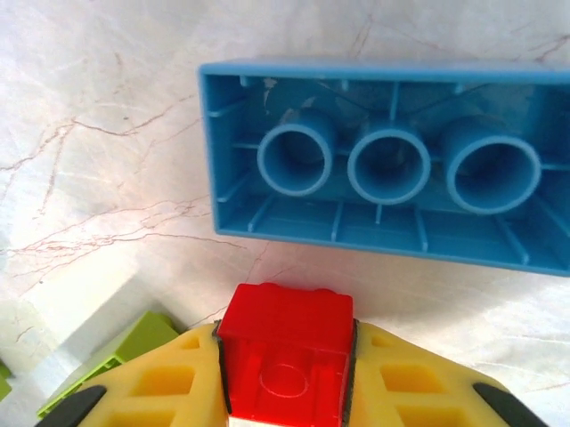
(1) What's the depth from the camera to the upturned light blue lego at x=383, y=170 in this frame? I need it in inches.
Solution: 2.9 in.
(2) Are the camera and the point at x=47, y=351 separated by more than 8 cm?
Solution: Yes.
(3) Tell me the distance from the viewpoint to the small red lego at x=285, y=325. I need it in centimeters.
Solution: 8.6 cm.
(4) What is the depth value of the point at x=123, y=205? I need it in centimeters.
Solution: 10.3 cm.
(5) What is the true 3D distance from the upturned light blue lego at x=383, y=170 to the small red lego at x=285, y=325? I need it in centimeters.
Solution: 4.3 cm.
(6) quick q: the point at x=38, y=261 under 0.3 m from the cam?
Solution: Yes.
